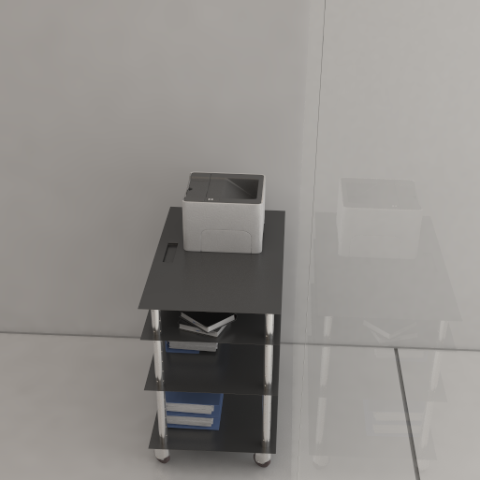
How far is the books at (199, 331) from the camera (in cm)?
345.7
